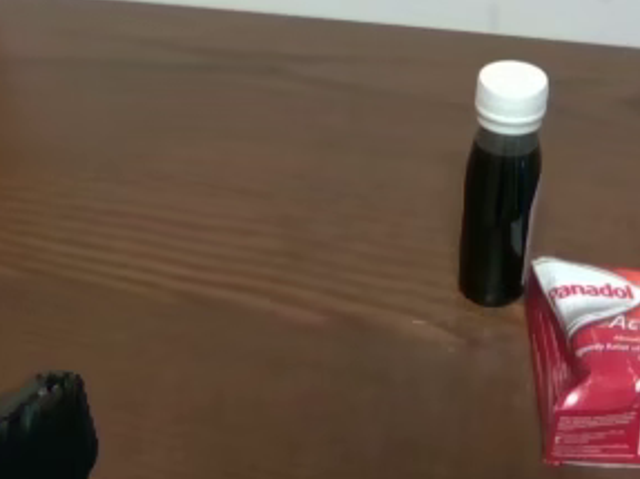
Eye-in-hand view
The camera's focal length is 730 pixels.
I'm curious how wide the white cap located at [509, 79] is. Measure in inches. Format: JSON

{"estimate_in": 1.1}

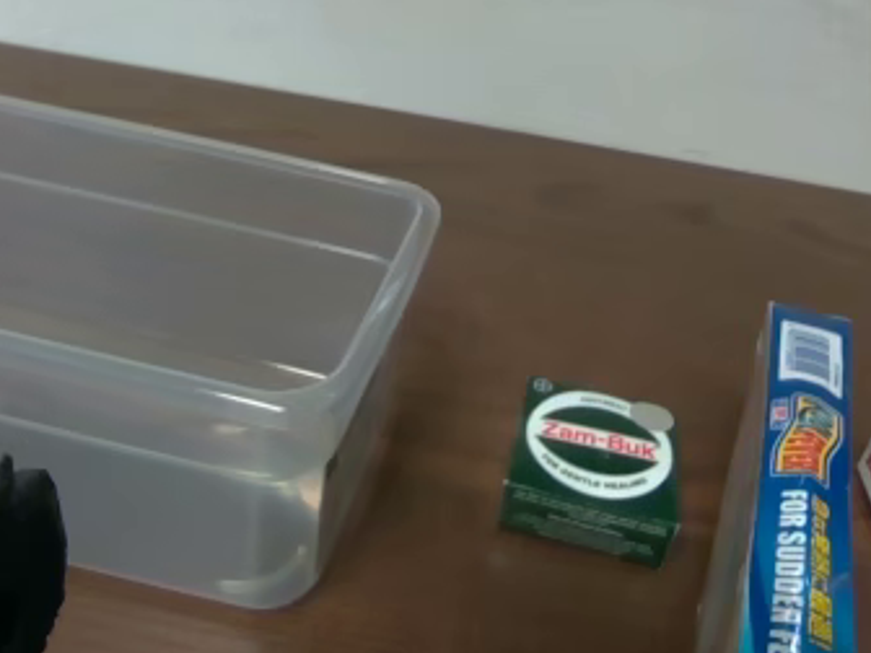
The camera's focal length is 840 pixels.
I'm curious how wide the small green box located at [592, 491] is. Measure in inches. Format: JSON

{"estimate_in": 2.4}

